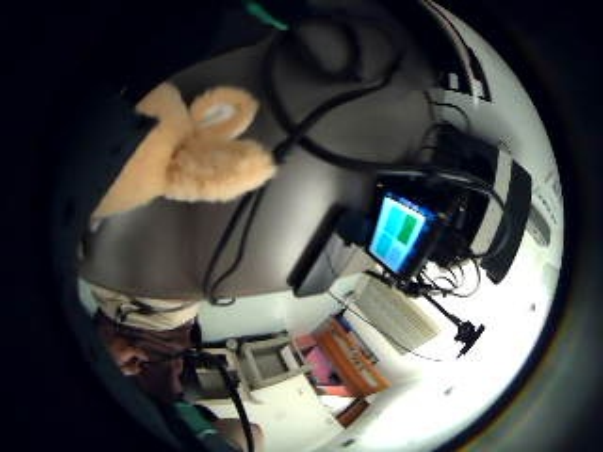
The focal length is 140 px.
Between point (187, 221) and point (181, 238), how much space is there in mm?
19

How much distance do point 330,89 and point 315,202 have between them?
0.112m

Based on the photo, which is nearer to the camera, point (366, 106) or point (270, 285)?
point (366, 106)

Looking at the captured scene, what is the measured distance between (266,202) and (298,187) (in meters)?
0.033

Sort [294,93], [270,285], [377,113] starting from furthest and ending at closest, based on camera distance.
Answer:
[270,285] → [377,113] → [294,93]

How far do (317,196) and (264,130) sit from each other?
3.18 inches

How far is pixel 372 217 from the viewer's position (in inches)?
8.18

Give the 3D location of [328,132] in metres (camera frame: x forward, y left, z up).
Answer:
(0.117, -0.021, 0.078)

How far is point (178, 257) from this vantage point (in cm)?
10.0

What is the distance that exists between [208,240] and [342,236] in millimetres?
151

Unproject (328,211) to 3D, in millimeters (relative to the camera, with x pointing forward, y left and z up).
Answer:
(165, -27, 7)

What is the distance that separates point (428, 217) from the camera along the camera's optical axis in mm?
124

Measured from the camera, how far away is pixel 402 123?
0.156 meters

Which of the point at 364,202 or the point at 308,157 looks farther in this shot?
the point at 364,202

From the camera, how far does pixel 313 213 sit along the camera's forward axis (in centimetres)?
15.5

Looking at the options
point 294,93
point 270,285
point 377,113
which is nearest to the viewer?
point 294,93

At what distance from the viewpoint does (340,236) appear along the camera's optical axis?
17.8 centimetres

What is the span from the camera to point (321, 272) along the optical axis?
195 millimetres

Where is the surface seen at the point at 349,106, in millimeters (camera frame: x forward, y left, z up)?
(112, -42, 109)

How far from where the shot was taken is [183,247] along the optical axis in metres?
0.100

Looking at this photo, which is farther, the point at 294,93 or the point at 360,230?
the point at 360,230

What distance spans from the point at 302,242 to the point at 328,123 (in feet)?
0.424

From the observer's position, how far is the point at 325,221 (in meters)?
0.169
